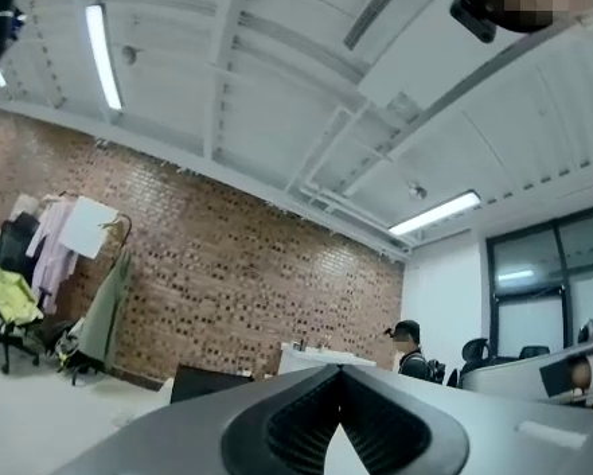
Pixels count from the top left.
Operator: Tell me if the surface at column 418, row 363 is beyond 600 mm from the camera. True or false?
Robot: True.
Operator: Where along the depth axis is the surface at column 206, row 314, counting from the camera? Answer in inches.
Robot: It's roughly 81.6 in from the lens.
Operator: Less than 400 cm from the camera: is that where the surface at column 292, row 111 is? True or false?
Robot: True.
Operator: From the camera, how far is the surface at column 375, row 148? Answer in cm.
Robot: Approximately 203.1 cm.
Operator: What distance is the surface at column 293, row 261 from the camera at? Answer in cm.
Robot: Estimated at 259.9 cm.
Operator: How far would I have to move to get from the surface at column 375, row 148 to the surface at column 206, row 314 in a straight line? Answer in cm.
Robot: About 254.6 cm, straight-line.
